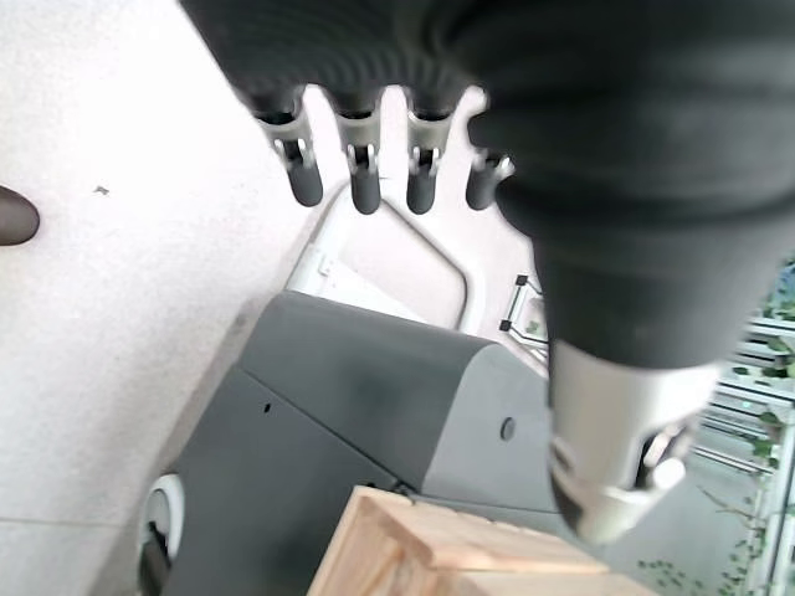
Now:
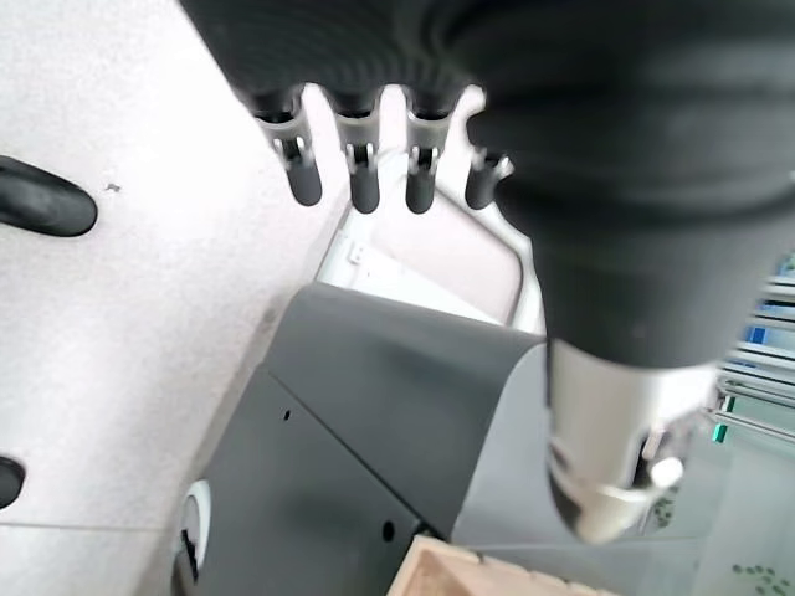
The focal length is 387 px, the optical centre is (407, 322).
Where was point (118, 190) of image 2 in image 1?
[106, 193]
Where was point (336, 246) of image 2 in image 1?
[306, 258]
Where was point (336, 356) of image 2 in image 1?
[316, 356]
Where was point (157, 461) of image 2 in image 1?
[122, 456]
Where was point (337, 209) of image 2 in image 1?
[309, 224]
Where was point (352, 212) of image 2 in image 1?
[326, 226]
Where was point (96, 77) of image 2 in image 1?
[93, 87]
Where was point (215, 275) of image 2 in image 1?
[192, 278]
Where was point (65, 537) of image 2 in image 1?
[24, 530]
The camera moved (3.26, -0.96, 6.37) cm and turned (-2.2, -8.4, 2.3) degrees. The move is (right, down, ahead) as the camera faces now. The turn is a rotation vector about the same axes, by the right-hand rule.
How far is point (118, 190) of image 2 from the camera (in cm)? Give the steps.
Same point in image 1: (106, 193)
Lens distortion: small
Corrected for the turn = (106, 193) rotated by (2.2, 8.4, -2.3) degrees = (181, 200)
Shift in x = 181 - 118 = 63 px
Pixels from centre = 181 - 407 = -226 px
Depth = (focal length * move right - pixels from centre * move ahead) / shift = (387 * 3.26 - (-226) * 6.37) / 63 = (1261.62 - (-1439.62)) / 63 = 2701.24 / 63 = 42.9 cm
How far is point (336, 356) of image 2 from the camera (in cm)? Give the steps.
Same point in image 1: (316, 356)
Lens distortion: small
Corrected for the turn = (316, 356) rotated by (2.2, 8.4, -2.3) degrees = (376, 343)
Shift in x = 376 - 336 = 40 px
Pixels from centre = 376 - 407 = -31 px
Depth = (focal length * move right - pixels from centre * move ahead) / shift = (387 * 3.26 - (-31) * 6.37) / 40 = (1261.62 - (-197.47)) / 40 = 1459.09 / 40 = 36.5 cm
